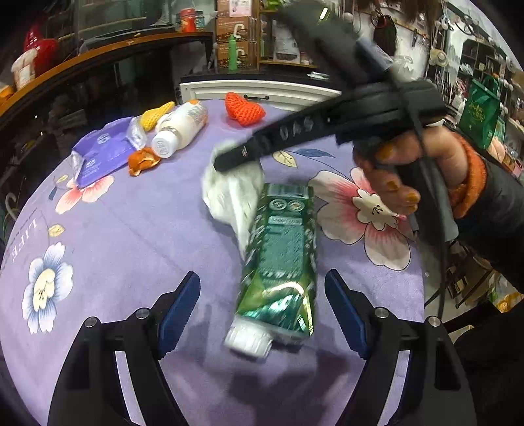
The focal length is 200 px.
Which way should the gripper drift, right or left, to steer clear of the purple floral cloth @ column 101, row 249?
right

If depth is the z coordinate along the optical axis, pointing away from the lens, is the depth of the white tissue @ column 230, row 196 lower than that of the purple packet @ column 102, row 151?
yes

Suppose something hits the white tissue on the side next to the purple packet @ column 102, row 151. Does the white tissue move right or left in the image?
right

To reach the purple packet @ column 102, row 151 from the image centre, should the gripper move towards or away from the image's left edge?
towards

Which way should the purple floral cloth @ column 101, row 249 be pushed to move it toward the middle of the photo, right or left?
right

